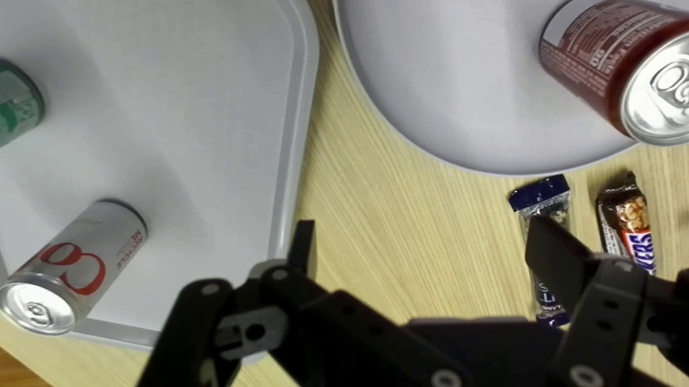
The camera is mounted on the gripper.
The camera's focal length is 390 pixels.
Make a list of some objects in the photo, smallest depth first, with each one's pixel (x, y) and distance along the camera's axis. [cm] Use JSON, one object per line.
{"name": "white soda can", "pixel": [54, 291], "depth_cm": 26.9}
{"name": "gray round plate", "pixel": [464, 81], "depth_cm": 27.8}
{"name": "green can", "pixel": [22, 104], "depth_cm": 28.5}
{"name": "snickers candy bar", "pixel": [624, 218], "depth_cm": 30.3}
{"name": "gray rectangular tray", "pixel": [194, 116], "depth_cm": 30.6}
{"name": "dark blue snack bar", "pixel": [549, 196], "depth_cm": 31.4}

